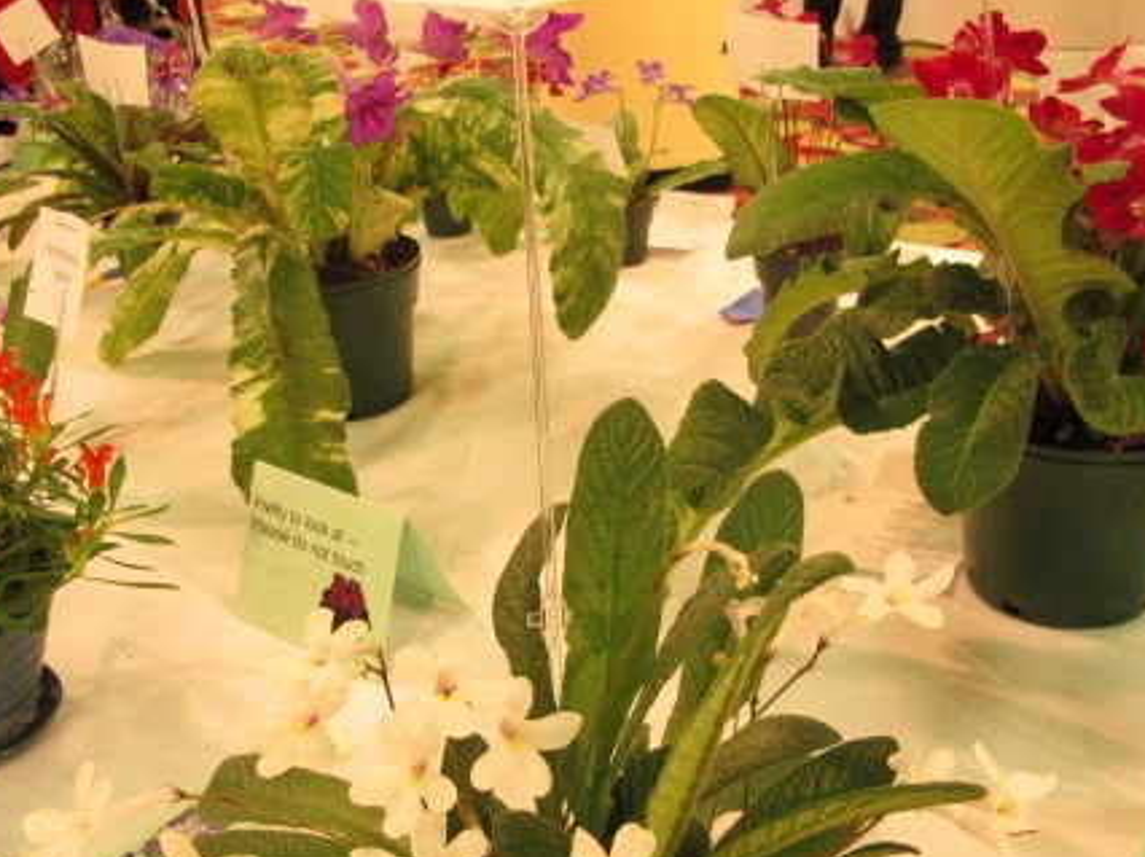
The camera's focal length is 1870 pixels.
When the green leaf at (608, 589) and the green plastic pot at (1081, 533) are compared by camera distance, the farther is the green plastic pot.
Going straight from the green plastic pot at (1081, 533) to the green leaf at (608, 589) covers 283 millimeters.
